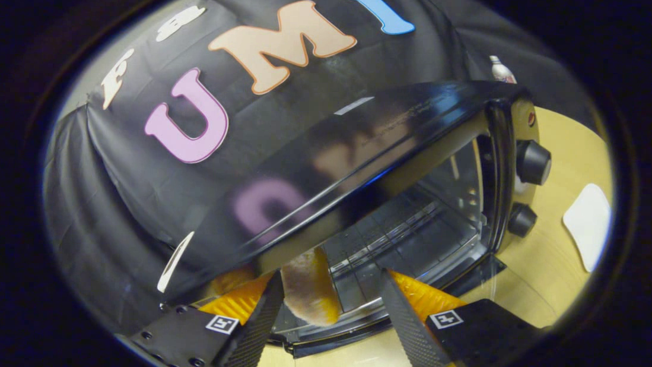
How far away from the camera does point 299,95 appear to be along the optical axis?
0.498 meters

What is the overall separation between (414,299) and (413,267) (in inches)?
5.89

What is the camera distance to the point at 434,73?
502mm

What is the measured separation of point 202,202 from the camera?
0.615m

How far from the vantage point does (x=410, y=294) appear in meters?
0.089

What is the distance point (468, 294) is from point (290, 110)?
1.957 feet

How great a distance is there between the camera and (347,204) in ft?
0.255

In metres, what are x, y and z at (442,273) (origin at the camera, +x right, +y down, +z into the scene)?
(0.134, 0.115, 0.169)

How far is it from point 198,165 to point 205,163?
0.101 ft

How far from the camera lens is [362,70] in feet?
1.584

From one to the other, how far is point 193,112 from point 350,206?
0.633m

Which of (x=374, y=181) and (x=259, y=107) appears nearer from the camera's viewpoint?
(x=374, y=181)

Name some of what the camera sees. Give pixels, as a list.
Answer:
- toaster oven [423, 174]
- tabletop [547, 263]

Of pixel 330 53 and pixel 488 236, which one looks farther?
pixel 330 53

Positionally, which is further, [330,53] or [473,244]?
[330,53]

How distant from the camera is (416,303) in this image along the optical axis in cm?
7.9

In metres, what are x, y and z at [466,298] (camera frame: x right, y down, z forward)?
(0.159, 0.144, 0.137)

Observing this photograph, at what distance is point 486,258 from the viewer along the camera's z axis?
5.76 inches
